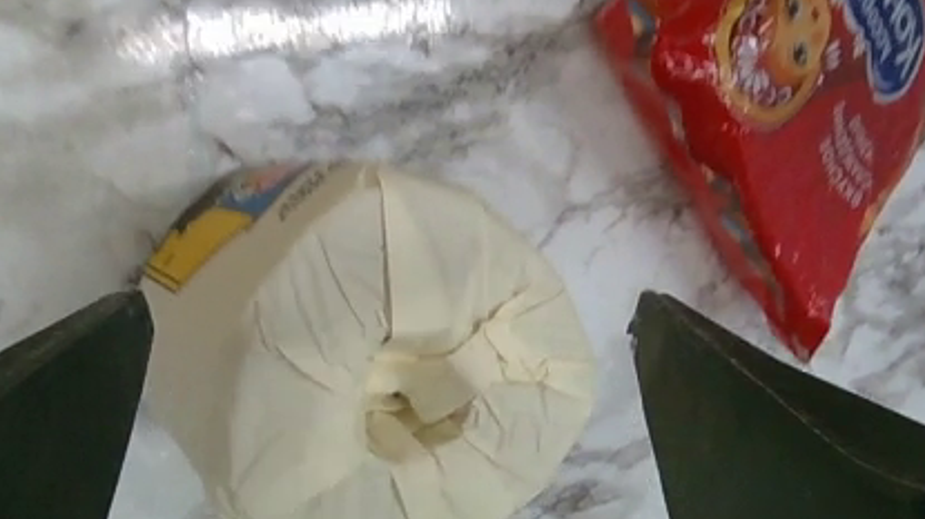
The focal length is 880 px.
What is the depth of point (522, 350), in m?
0.24
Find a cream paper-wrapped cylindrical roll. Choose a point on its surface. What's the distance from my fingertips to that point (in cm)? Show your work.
Where the fingertips would meet: pixel (387, 314), depth ~ 14.9 cm
Cream paper-wrapped cylindrical roll: pixel (371, 373), depth ~ 24.5 cm
Forward = object depth - fingertip depth = 24.5 - 14.9 = 9.6 cm
Right of the fingertips ~ -0.9 cm
Down from the fingertips ~ 2.9 cm
Distance = sqrt(forward**2 + right**2 + down**2) = sqrt(9.6**2 + (-0.9)**2 + 2.9**2) = 10.1 cm
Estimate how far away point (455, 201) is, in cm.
23.7
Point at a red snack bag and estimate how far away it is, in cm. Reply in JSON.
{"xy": [799, 38], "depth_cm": 36.2}
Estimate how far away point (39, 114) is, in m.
0.28
